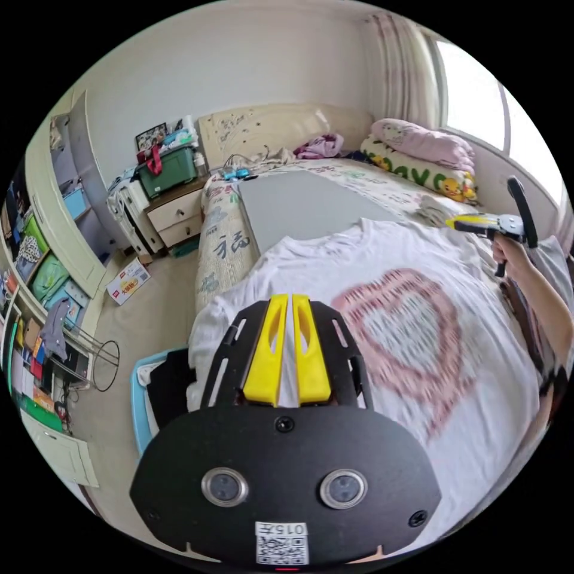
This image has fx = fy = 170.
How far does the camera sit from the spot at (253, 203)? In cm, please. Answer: 55.1 cm
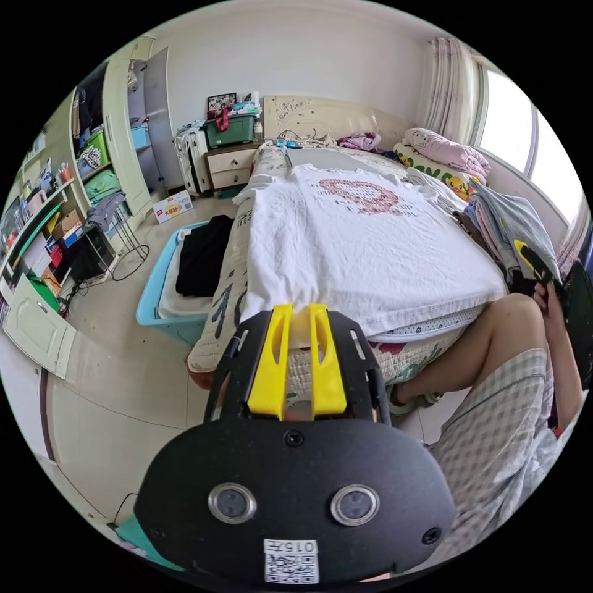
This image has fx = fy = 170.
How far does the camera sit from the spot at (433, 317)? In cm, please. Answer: 17.8 cm
